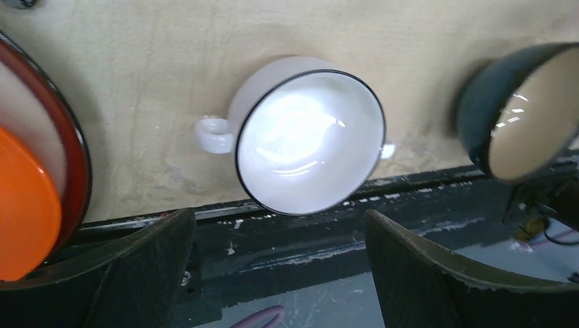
For the white cup, the width is 10 cm.
The depth of the dark red-rimmed plate is 15 cm.
The camera is separated from the white cup by 25 cm.
